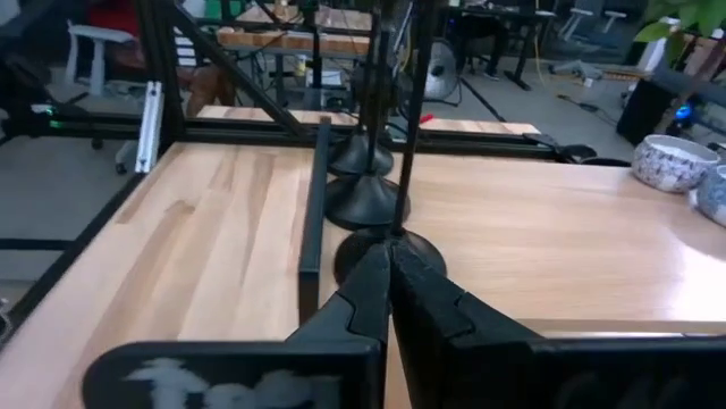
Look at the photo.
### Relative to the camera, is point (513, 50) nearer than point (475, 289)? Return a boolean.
false

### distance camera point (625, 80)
about 157.7 inches

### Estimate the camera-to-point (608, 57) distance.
about 180.4 inches

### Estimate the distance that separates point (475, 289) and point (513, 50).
about 194.8 inches

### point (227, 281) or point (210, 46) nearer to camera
point (227, 281)

